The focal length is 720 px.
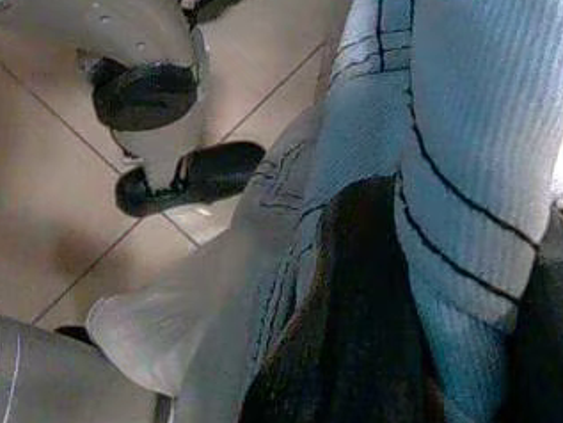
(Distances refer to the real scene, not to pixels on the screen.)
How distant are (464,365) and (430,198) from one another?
0.60 inches

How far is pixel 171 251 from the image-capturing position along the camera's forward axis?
900 millimetres

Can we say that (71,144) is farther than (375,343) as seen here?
Yes

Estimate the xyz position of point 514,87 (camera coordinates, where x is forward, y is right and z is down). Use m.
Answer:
(0.057, 0.020, -0.010)

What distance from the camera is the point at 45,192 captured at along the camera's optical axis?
93.0 centimetres

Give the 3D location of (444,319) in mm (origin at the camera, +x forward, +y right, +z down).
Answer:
(64, 15, 10)

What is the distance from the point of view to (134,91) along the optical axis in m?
0.57

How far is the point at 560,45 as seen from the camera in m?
0.06

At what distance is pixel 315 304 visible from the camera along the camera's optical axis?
2.54 inches

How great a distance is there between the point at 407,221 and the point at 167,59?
52.4 cm

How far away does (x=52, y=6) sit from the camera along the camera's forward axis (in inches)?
17.47

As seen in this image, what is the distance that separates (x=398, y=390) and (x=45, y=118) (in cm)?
96.0

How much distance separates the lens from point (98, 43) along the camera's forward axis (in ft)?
1.66

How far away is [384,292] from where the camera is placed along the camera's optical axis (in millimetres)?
63

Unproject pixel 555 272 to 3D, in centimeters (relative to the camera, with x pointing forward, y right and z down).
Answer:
(6.3, 2.5, 0.6)

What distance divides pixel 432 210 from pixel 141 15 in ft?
1.56

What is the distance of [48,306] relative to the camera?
2.927ft

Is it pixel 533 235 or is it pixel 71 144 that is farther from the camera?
pixel 71 144

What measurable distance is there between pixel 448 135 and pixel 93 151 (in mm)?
917

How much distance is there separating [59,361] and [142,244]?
17.87 inches
